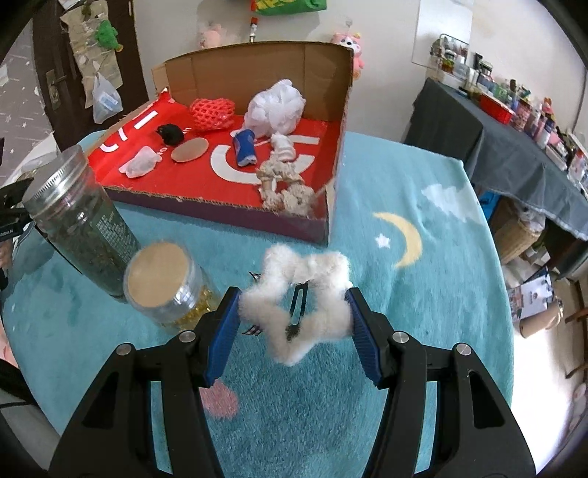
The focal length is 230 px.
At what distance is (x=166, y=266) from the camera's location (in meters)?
0.092

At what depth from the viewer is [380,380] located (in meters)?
0.060

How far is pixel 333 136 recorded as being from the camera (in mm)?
300

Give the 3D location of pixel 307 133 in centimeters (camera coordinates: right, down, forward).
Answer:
(2.3, -15.4, 32.1)

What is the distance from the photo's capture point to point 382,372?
0.062m

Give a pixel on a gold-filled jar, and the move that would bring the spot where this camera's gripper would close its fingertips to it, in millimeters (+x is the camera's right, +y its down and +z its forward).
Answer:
(165, 287), offset (-56, -14, -43)

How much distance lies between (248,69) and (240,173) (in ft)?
0.686

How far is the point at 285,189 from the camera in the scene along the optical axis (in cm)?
23.5

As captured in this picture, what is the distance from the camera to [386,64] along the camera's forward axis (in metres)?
0.830

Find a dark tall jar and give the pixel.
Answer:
(76, 220)

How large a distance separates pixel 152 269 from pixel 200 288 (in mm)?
25

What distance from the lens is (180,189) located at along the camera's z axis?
0.779 ft

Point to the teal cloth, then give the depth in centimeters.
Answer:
(422, 316), 15.0 centimeters

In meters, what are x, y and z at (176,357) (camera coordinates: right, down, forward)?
(-0.039, 0.042, 0.062)

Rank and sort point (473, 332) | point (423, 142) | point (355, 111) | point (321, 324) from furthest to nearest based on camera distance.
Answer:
1. point (355, 111)
2. point (423, 142)
3. point (473, 332)
4. point (321, 324)

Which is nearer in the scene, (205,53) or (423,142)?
(205,53)

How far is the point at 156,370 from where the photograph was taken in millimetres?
60

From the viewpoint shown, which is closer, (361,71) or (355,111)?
(361,71)

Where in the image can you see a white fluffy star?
(297, 305)

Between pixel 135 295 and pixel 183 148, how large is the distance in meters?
0.257

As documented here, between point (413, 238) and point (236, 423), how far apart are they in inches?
8.49
